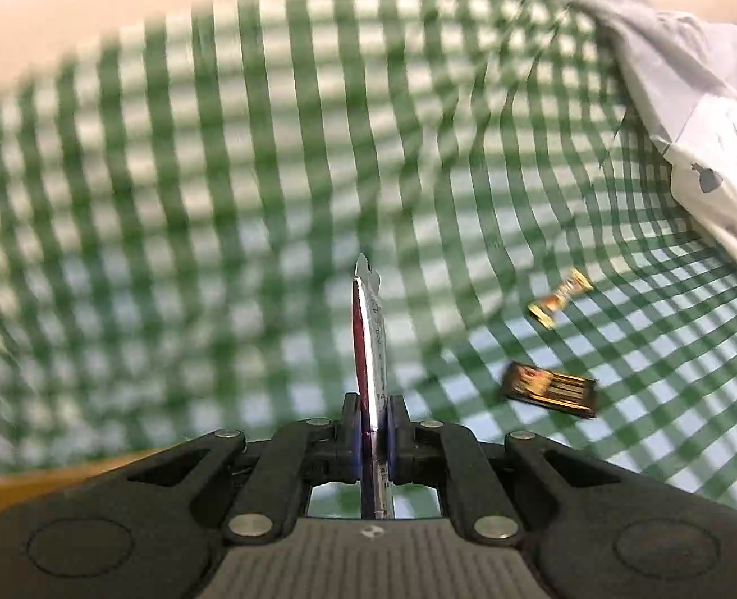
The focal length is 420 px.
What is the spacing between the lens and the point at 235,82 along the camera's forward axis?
1.413 feet

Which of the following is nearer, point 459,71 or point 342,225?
point 342,225

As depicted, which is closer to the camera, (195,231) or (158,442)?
(158,442)

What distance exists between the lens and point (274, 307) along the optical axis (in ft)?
1.461

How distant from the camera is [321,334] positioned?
48.1 centimetres

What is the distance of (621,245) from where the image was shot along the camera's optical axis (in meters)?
0.624

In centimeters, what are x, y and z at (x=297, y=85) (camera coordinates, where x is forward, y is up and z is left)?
(45.4, 25.9, 8.6)

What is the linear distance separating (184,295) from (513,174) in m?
0.469

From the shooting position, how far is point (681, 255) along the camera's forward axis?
619 millimetres

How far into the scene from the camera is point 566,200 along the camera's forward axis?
0.566m

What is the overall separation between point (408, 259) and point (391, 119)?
0.180m

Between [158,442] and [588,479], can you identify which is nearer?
[588,479]

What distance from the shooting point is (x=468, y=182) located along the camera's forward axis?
0.532m

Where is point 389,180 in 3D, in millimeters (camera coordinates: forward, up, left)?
(473, 139, -24)

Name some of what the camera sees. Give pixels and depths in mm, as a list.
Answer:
- long silver snack stick (369, 343): 138 mm

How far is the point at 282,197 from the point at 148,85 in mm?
224

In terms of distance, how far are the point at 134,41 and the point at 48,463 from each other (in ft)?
1.778

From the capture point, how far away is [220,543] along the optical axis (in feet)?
0.181
